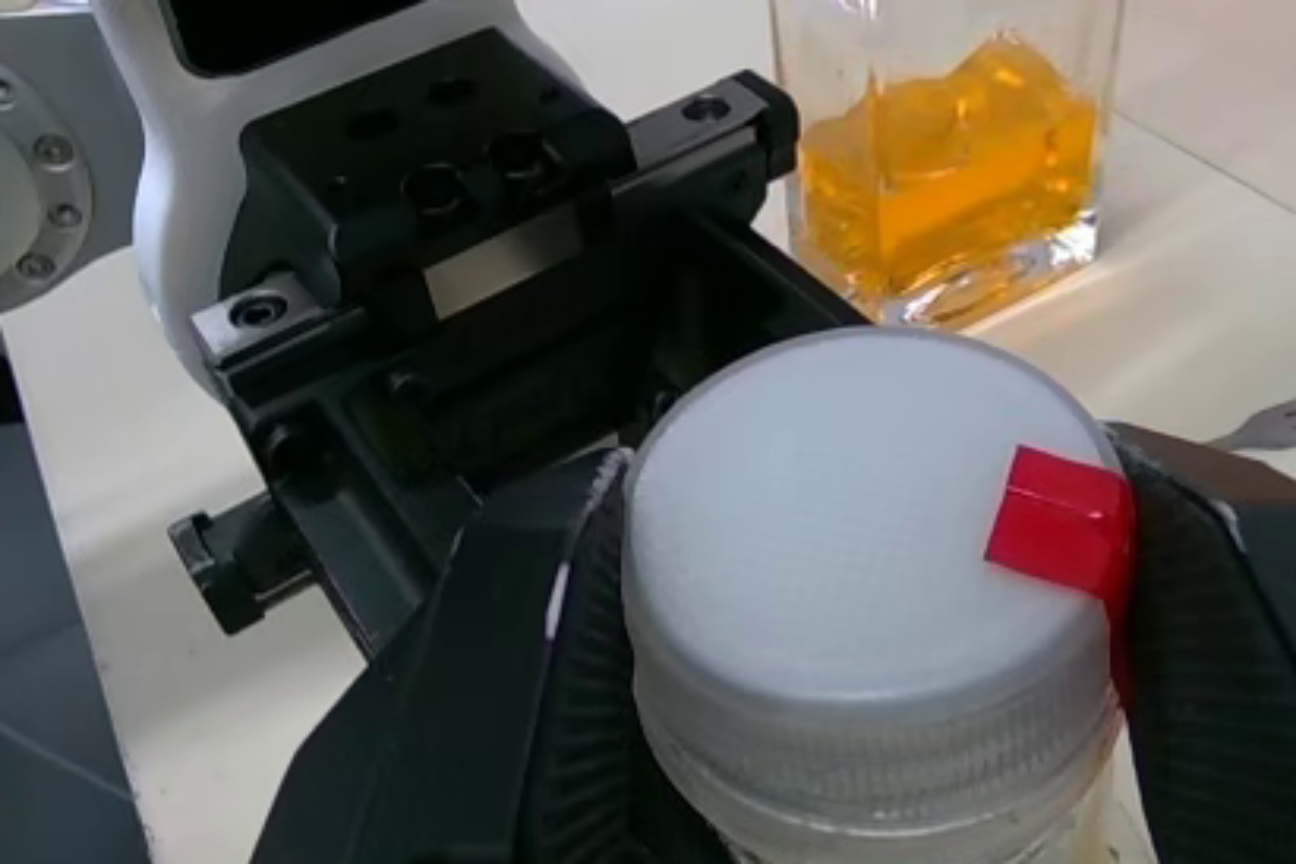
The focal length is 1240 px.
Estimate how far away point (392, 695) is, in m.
0.068
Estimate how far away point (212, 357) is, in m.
0.127
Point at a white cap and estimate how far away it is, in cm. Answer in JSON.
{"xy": [881, 704], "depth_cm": 7.6}
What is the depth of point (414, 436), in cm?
13.0
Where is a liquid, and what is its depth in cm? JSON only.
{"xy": [950, 184], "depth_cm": 36.6}
